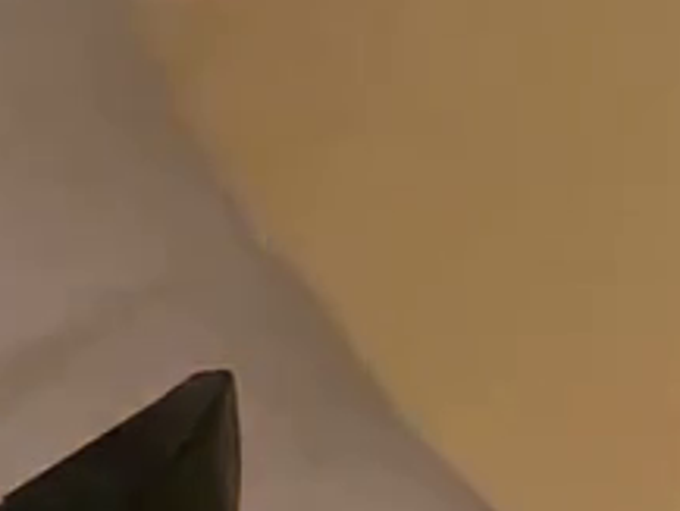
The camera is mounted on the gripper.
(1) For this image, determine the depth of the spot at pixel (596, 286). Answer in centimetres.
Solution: 17.8 cm
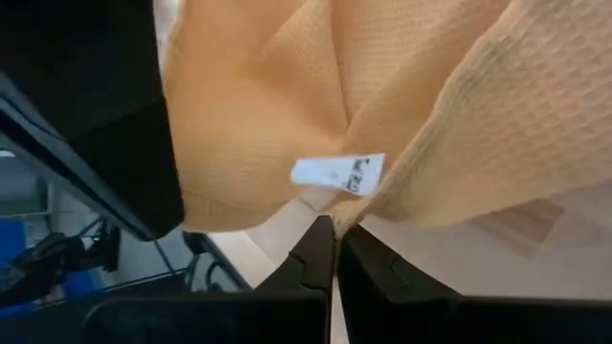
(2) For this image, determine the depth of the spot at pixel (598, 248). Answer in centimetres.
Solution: 12.2 cm
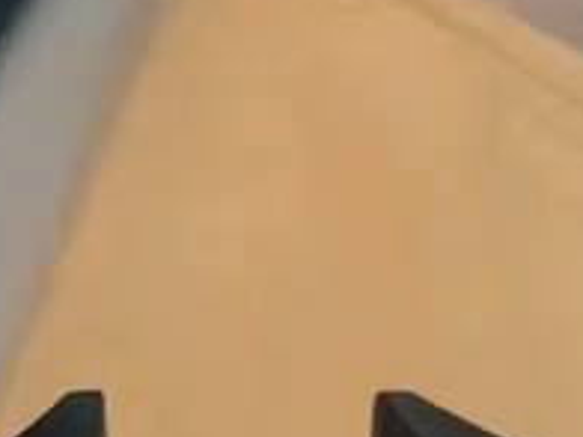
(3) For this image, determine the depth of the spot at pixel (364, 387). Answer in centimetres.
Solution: 25.5 cm
